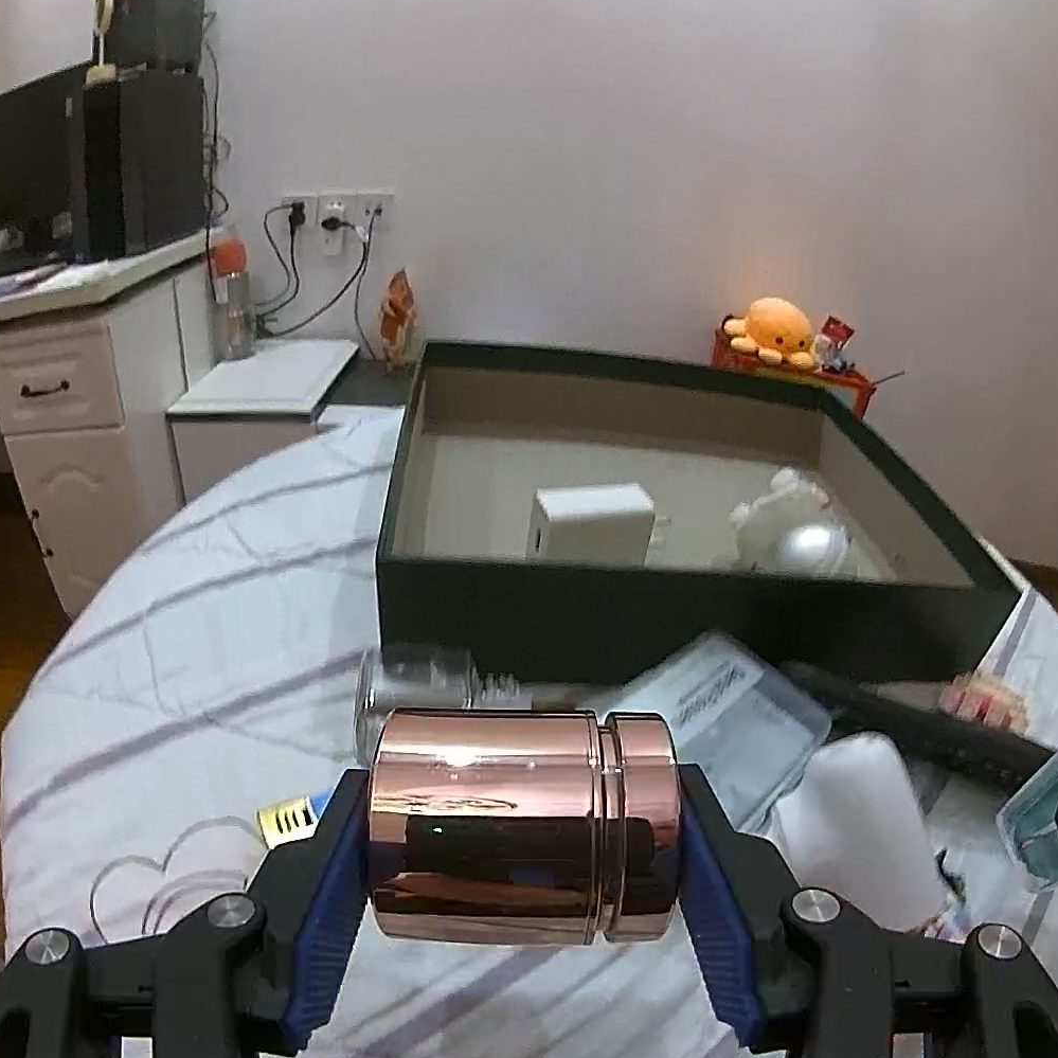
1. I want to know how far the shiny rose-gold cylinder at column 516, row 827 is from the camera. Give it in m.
0.098
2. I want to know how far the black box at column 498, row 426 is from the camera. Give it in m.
0.409
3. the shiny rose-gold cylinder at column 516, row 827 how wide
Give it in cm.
5.0
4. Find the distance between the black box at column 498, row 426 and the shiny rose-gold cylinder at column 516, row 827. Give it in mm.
348
